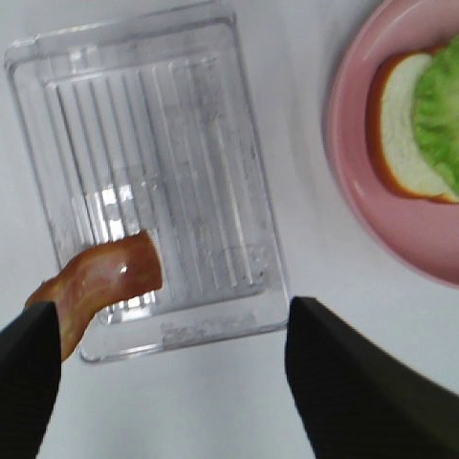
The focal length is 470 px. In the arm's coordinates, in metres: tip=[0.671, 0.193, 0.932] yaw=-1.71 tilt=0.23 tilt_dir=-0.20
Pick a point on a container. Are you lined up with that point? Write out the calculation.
Container: pixel (136, 110)
Spot straight below the gripper: (161, 216)
Offset right in the image ≈ -0.018 m
Offset up in the image ≈ 0.071 m
Image right, in the arm's axes = (cos(yaw), sin(yaw)) = (cos(-1.71), sin(-1.71)) = (-0.139, -0.990)
Image up, in the arm's axes = (-sin(yaw), cos(yaw)) = (0.990, -0.139)
Move = offset right × image right + offset up × image up = -0.018 × (-0.139, -0.990) + 0.071 × (0.990, -0.139) = (0.073, 0.008) m
New position = tip + move = (0.671, 0.193) + (0.073, 0.008) = (0.744, 0.201) m
Distance to move = √(0.073² + 0.008²) = 0.073 m
Lined up (within 0.02 m)? 0.073 ≥ 0.02, so no
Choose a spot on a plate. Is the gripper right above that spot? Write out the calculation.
Plate: pixel (433, 236)
Spot straight below the gripper: (161, 216)
Offset right in the image ≈ 0.181 m
Offset up in the image ≈ -0.010 m
Image right, in the arm's axes = (cos(yaw), sin(yaw)) = (cos(-1.71), sin(-1.71)) = (-0.139, -0.990)
Image up, in the arm's axes = (-sin(yaw), cos(yaw)) = (0.990, -0.139)
Move = offset right × image right + offset up × image up = 0.181 × (-0.139, -0.990) + (-0.010) × (0.990, -0.139) = (-0.035, -0.178) m
New position = tip + move = (0.671, 0.193) + (-0.035, -0.178) = (0.636, 0.015) m
Distance to move = √((-0.035)² + (-0.178)²) = 0.181 m
Lined up (within 0.02 m)? 0.181 ≥ 0.02, so no
